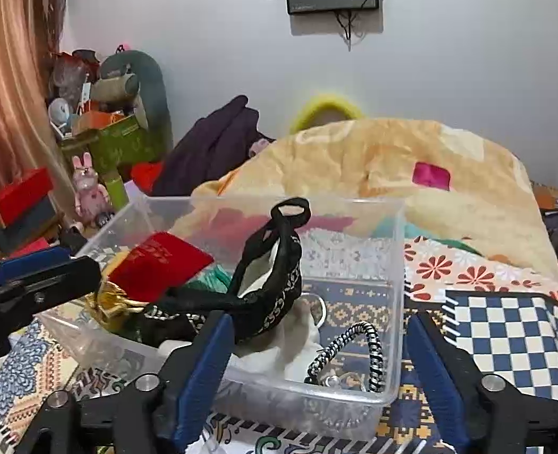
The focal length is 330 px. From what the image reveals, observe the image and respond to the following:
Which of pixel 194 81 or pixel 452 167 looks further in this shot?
pixel 194 81

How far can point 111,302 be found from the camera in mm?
182

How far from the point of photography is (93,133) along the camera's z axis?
4.523 ft

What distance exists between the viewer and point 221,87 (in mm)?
1578

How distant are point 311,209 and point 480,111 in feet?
4.639

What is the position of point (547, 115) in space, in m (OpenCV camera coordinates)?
(1.243, -0.552, 1.097)

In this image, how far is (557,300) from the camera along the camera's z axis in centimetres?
20.8

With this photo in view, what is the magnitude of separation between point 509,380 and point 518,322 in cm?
5.4

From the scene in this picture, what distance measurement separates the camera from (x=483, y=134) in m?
1.284

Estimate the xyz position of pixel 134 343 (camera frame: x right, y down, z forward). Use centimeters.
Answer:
(-8.2, 6.2, 16.1)

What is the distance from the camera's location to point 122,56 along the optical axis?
1.532 metres

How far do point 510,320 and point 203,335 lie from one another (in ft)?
0.762

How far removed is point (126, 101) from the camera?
1573 mm

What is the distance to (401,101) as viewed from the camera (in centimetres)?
134.7

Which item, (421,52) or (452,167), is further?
(421,52)

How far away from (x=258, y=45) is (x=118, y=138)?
818mm

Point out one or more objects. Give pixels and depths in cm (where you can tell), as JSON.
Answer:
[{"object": "beige blanket", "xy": [380, 162], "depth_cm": 69.0}, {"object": "black-trimmed white bag", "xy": [274, 258]}, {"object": "red drawstring pouch", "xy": [160, 258], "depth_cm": 21.8}, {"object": "clear plastic bin", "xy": [396, 258]}, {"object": "black-and-white braided cord", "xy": [374, 353]}, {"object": "bed cover", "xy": [503, 332], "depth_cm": 19.6}]

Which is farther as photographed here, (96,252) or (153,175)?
(153,175)
